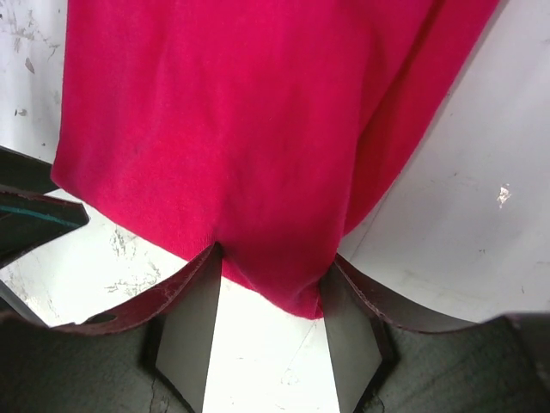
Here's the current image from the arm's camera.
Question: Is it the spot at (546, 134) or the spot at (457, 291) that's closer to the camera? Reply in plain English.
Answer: Measured from the camera, the closer of the spot at (546, 134) and the spot at (457, 291) is the spot at (546, 134).

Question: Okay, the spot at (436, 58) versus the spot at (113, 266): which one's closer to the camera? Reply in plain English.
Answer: Comparing the spot at (436, 58) with the spot at (113, 266), the nearer to the camera is the spot at (436, 58).

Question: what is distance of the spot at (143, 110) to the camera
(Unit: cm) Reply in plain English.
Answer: Measured from the camera, the spot at (143, 110) is 15.9cm away.

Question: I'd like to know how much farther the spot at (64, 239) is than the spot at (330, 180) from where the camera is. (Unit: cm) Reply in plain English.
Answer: The additional distance from the camera to the spot at (64, 239), beyond the spot at (330, 180), is 12.7cm.

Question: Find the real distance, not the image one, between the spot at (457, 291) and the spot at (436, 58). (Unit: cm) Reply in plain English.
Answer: Measured in 3D, the distance from the spot at (457, 291) to the spot at (436, 58) is 8.6cm.

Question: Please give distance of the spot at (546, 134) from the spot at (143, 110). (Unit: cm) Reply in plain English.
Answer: The straight-line distance between the spot at (546, 134) and the spot at (143, 110) is 16.0cm.

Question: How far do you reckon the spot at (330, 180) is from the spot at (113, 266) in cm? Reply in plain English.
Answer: A string stretched from the spot at (330, 180) to the spot at (113, 266) would measure 17.7cm.

